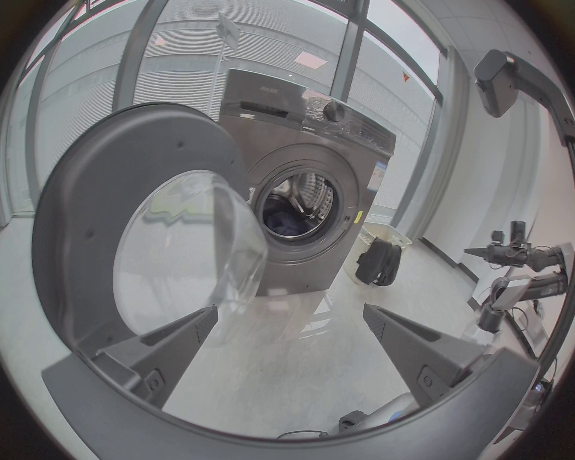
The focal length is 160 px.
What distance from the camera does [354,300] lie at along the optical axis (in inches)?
32.09

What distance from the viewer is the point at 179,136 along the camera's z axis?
131 millimetres

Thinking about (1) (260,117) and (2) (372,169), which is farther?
(2) (372,169)

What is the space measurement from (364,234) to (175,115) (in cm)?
95.5

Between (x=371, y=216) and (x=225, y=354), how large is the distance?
1.957 meters

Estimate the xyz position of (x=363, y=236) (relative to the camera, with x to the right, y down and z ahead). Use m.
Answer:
(0.453, 0.043, 0.871)

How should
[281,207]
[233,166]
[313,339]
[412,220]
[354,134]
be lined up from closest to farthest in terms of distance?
[233,166]
[354,134]
[313,339]
[281,207]
[412,220]

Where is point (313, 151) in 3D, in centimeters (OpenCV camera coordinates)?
(7.5, -22.8, 42.0)

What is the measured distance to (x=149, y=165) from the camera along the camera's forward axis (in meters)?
0.110

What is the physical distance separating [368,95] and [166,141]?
1627 millimetres

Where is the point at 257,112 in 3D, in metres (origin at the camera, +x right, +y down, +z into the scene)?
(-0.073, -0.287, 0.323)

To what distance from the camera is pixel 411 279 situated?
1099mm

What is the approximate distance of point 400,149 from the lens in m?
1.392

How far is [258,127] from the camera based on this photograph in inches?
13.59

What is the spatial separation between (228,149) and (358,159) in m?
0.413

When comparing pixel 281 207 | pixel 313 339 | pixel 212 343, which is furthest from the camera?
pixel 281 207

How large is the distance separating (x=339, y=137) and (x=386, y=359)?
94.0 centimetres

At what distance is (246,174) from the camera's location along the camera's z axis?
0.337m

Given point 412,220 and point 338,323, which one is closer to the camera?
point 338,323

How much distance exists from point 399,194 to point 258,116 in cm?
212.3

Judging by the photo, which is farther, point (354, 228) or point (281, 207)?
point (281, 207)

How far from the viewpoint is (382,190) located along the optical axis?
161.9 cm

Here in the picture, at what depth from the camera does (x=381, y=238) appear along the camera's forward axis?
109.5cm
